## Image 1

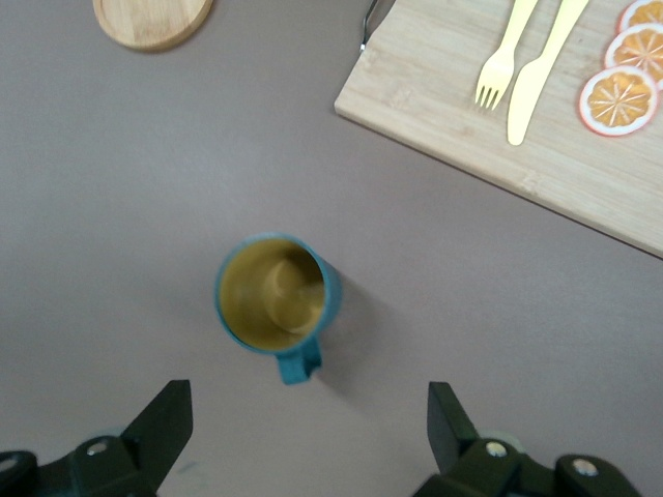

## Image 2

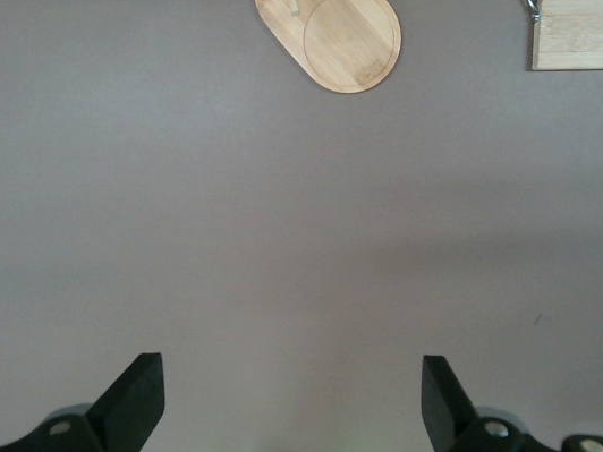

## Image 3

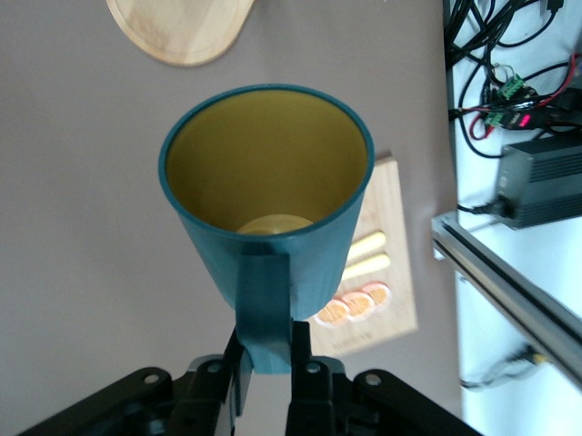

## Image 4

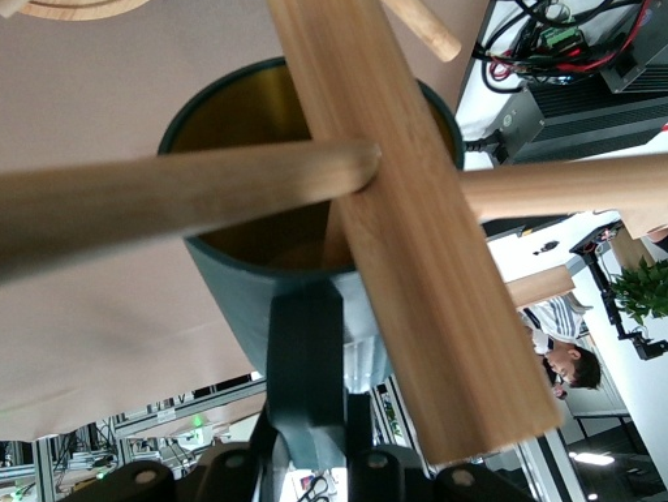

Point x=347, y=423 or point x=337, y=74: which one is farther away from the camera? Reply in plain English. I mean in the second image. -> Looks like point x=347, y=423.
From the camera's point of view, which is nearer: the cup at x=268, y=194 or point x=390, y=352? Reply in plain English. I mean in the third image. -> The nearer one is the cup at x=268, y=194.
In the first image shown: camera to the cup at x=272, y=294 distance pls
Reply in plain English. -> It's roughly 373 mm from the lens.
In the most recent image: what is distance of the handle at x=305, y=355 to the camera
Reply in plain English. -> The depth is 100 mm.
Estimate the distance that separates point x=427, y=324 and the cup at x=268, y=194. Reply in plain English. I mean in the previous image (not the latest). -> Around 570 mm, point to point.
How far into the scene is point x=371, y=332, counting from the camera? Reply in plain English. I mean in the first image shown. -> 358 mm, roughly.
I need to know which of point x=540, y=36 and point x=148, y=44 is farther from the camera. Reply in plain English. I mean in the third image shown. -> Point x=540, y=36 is more distant.
